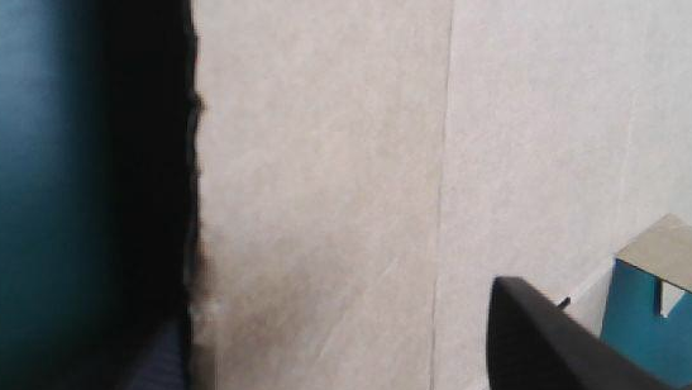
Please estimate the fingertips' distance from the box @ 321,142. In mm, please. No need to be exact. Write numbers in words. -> Thirty-six millimetres.
